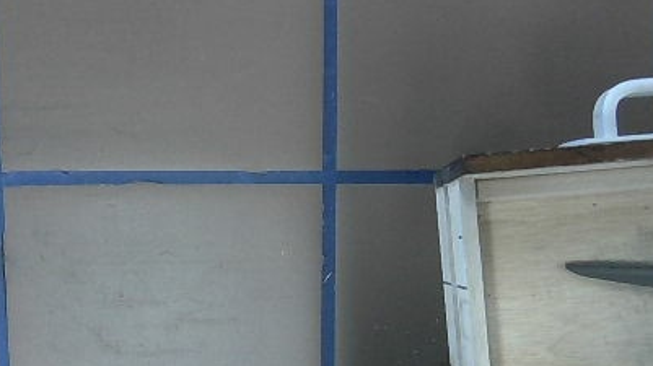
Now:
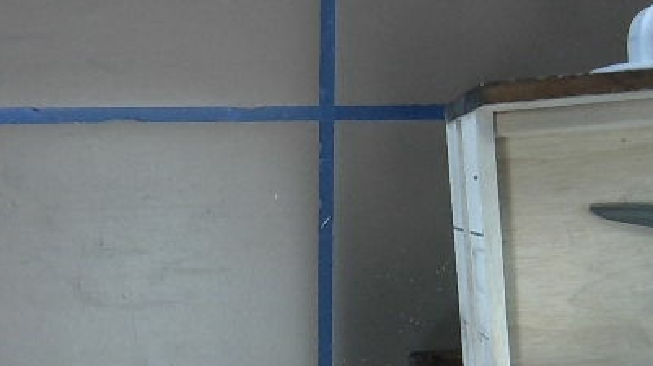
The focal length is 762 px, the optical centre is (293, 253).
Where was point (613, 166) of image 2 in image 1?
[585, 228]
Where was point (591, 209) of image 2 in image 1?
[566, 265]
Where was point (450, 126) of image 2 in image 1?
[439, 190]
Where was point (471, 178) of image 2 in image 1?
[456, 237]
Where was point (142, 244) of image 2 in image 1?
[159, 296]
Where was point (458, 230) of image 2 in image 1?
[447, 284]
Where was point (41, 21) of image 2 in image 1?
[73, 95]
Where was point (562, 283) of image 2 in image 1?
[542, 333]
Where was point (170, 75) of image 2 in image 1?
[187, 143]
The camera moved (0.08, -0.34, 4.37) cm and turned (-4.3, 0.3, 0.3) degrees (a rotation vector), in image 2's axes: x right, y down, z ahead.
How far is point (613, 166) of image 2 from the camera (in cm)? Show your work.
Match in image 1: (585, 228)
Lens distortion: small
Without the rotation = (585, 228) rotated by (4.3, -0.3, -0.3) degrees = (582, 169)
Disparity in x = 582 - 613 = -31 px
Pixels from centre = 582 - 293 = 289 px
Depth = (focal length * move right - pixels from centre * move ahead) / disparity = (762 * 0.08 - 289 * 4.37) / (-31) = (60.96 - 1262.93) / (-31) = -1201.97 / (-31) = 38.8 cm
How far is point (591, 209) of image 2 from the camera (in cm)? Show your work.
Match in image 1: (566, 265)
Lens distortion: small
Without the rotation = (566, 265) rotated by (4.3, -0.3, -0.3) degrees = (562, 206)
Disparity in x = 562 - 591 = -29 px
Pixels from centre = 562 - 293 = 269 px
Depth = (focal length * move right - pixels from centre * move ahead) / disparity = (762 * 0.08 - 269 * 4.37) / (-29) = (60.96 - 1175.53) / (-29) = -1114.57 / (-29) = 38.4 cm
